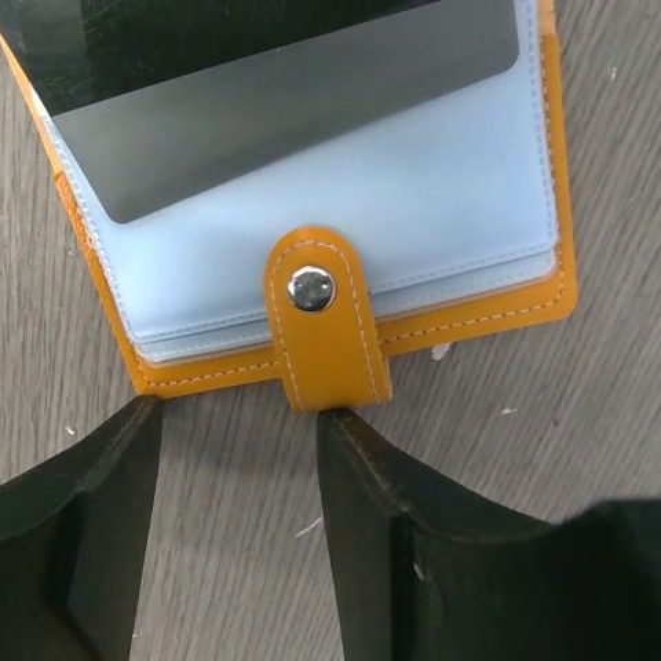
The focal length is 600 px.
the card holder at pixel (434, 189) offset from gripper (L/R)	right: 0.04 metres
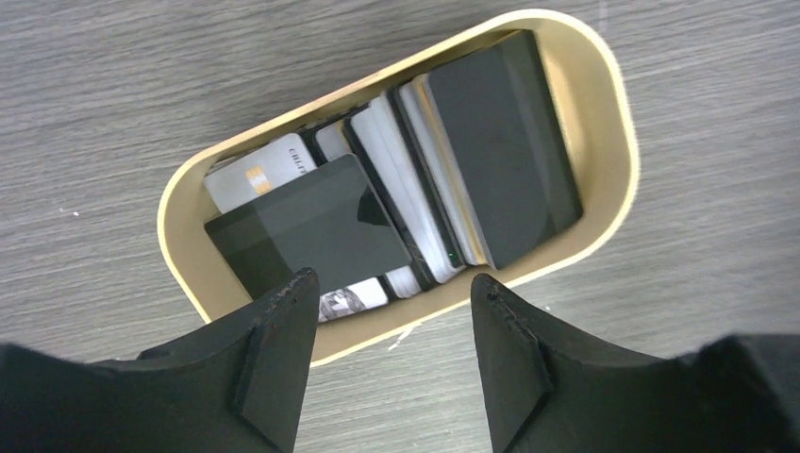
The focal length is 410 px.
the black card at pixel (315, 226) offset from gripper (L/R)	left: 0.03 metres
